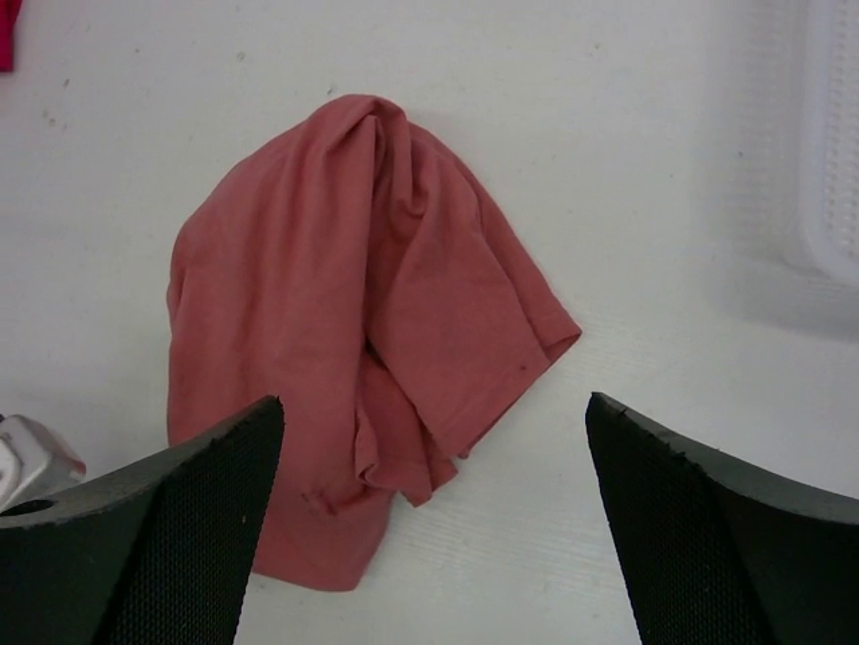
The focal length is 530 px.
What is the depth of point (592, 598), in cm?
37.4
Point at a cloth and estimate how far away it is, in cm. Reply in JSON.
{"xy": [353, 281], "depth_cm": 34.3}
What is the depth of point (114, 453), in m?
0.423
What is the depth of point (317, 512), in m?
0.344
